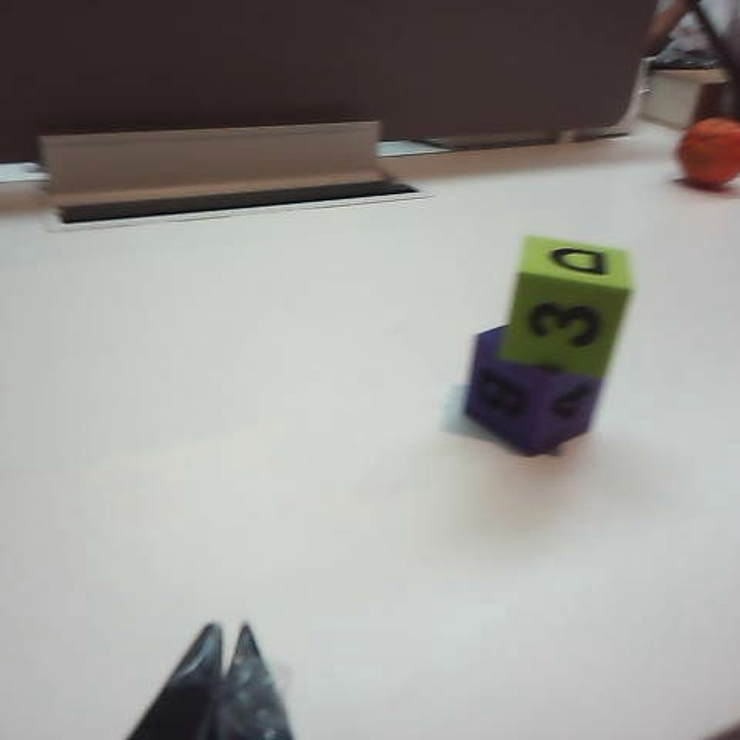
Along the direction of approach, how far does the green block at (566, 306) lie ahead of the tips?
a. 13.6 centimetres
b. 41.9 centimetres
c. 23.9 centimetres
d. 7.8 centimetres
c. 23.9 centimetres

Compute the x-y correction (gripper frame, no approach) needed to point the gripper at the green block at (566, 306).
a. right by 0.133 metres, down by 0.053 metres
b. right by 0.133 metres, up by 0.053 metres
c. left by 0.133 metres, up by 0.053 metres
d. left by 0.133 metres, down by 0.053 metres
a. right by 0.133 metres, down by 0.053 metres

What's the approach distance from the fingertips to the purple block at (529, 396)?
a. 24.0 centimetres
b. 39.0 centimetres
a. 24.0 centimetres

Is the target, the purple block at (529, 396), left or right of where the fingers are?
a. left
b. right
b. right

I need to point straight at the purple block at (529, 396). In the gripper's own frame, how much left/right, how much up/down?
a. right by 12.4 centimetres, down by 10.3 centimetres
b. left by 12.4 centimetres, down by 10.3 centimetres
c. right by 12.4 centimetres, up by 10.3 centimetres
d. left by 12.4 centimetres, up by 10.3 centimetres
a. right by 12.4 centimetres, down by 10.3 centimetres

